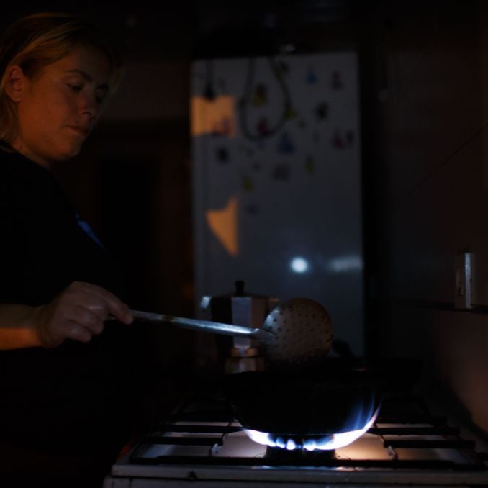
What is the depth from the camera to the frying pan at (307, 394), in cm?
71.2
